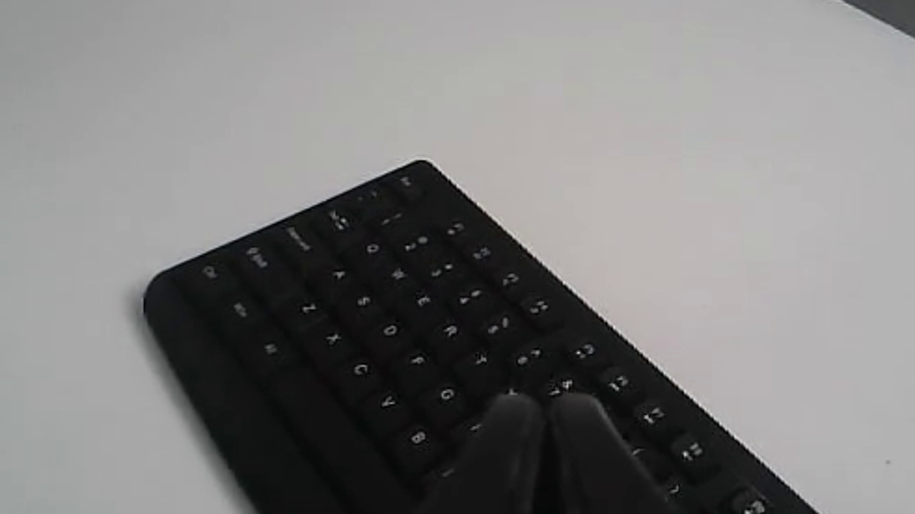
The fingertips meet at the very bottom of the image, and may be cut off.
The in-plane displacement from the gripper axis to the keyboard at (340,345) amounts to 7.2 centimetres left and 8.2 centimetres down.
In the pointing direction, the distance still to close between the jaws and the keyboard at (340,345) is 21.6 centimetres.
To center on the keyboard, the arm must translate left.
